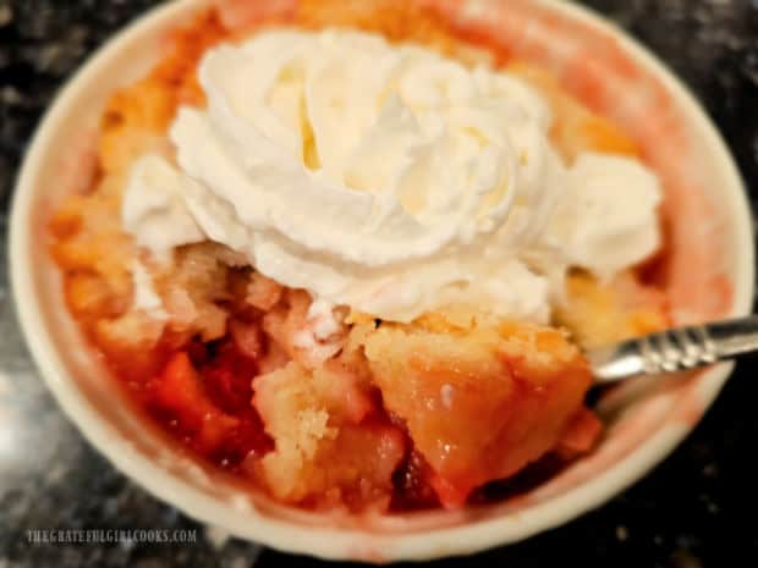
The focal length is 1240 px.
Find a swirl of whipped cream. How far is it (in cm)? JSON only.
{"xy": [373, 174], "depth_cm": 22.4}
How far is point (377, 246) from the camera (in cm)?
21.8
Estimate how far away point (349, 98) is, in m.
0.23
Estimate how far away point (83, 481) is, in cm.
25.6
